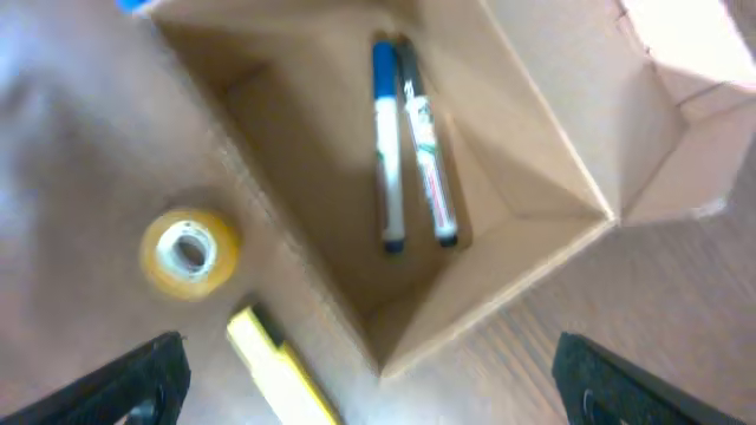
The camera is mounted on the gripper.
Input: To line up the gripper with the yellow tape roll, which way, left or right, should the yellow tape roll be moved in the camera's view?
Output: Right.
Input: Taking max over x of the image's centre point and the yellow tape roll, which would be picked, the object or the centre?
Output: The centre.
